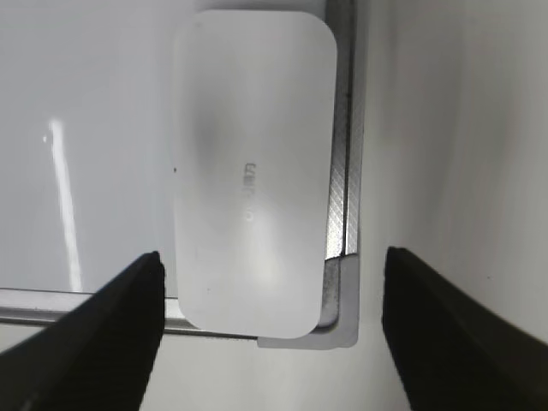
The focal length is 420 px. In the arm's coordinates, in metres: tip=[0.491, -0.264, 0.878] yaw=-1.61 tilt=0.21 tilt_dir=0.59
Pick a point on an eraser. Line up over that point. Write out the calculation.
Eraser: at (253, 167)
Spot straight below the gripper: (284, 222)
Error right in the image ≈ -0.013 m
Error up in the image ≈ 0.022 m
Image right, in the arm's axes = (cos(yaw), sin(yaw)) = (cos(-1.61), sin(-1.61)) = (-0.039, -0.999)
Image up, in the arm's axes = (-sin(yaw), cos(yaw)) = (0.999, -0.039)
Move = error right * image right + error up * image up = -0.013 * (-0.039, -0.999) + 0.022 * (0.999, -0.039) = (0.022, 0.012) m
Goal = tip + move = (0.491, -0.264) + (0.022, 0.012) = (0.513, -0.252) m
Length of the move = sqrt(0.022^2 + 0.012^2) = 0.025 m
Lined up before the move (within 0.02 m)? 0.025 >= 0.02, so no
